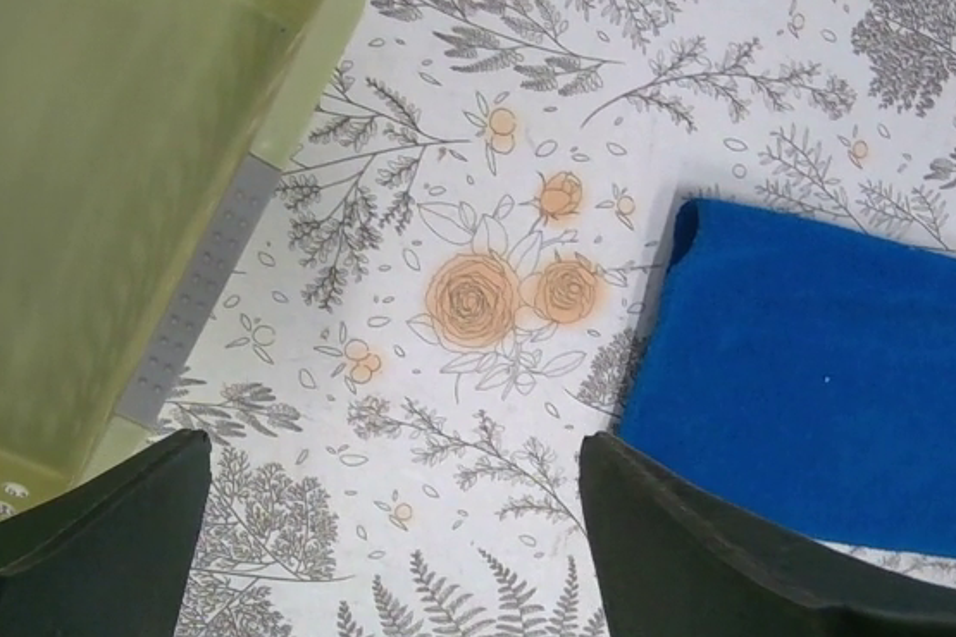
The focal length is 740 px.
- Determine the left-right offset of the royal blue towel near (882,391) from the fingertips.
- Right: 22.6 cm
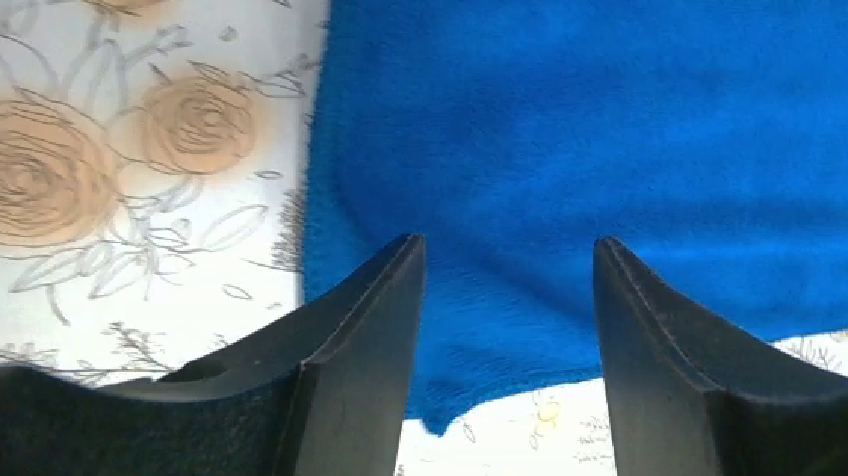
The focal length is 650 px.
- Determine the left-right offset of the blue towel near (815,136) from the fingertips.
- Right: 11.4 cm
